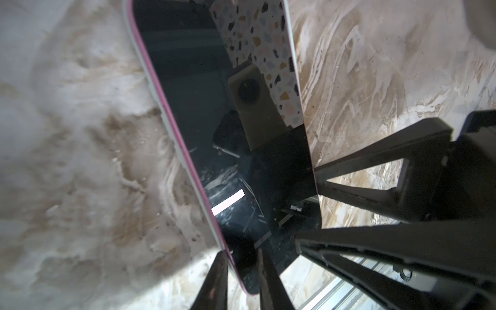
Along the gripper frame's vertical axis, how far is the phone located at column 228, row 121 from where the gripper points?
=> 6.6 cm up
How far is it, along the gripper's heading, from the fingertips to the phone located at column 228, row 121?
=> 2.8 cm
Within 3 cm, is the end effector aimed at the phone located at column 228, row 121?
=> No
